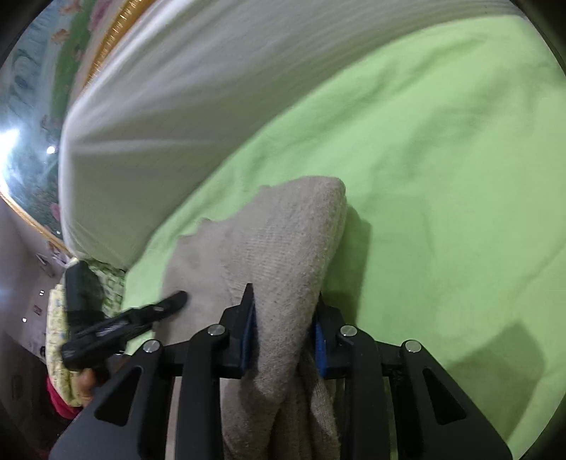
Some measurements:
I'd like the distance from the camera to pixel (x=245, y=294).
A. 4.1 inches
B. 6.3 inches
A
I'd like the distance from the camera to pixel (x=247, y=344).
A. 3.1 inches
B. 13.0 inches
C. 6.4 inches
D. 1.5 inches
A
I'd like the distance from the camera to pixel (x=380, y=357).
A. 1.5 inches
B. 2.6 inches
B
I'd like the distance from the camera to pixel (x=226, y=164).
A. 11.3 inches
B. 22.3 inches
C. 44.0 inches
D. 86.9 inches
A
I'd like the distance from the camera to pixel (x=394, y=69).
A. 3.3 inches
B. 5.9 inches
B
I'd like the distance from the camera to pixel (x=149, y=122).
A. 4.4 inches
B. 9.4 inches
B
